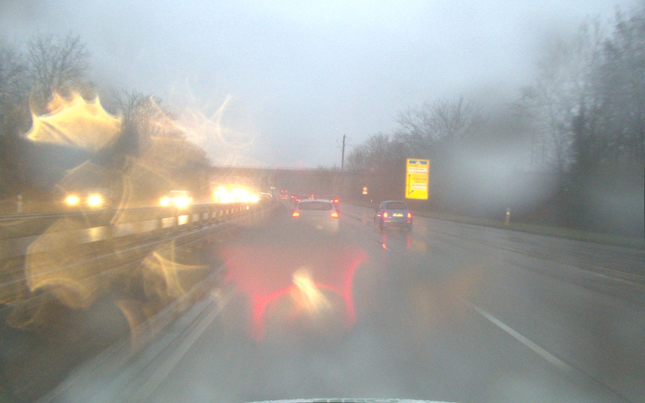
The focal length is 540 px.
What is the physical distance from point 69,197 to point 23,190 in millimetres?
6722

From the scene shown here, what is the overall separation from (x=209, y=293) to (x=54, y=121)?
149 feet

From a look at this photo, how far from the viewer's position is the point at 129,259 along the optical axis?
7.77 metres

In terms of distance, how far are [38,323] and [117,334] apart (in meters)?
0.98

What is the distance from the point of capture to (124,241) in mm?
9278

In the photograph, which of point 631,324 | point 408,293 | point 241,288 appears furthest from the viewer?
point 408,293

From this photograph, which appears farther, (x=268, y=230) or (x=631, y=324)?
(x=268, y=230)

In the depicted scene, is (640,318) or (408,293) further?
(408,293)

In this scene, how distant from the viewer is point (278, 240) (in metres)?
17.7

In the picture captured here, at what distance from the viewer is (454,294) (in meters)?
59.1

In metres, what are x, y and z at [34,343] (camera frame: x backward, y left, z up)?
(-5.37, 2.91, -1.36)

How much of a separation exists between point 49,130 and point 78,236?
45423 millimetres

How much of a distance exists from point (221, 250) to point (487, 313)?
28.6 feet

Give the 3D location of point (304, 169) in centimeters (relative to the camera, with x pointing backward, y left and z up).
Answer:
(-1792, 76, 89)

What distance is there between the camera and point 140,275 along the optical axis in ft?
31.0

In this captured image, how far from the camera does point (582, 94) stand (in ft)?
109

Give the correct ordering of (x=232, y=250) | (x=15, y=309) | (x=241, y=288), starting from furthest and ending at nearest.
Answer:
(x=232, y=250) > (x=241, y=288) > (x=15, y=309)

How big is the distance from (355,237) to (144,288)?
10.2 m

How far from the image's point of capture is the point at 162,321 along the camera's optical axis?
640 cm

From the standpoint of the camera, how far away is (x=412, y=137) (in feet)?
198

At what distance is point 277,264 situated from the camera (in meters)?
17.7

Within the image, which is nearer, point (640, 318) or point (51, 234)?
point (51, 234)

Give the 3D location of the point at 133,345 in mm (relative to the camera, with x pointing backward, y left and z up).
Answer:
(-5461, 1955, -1408)
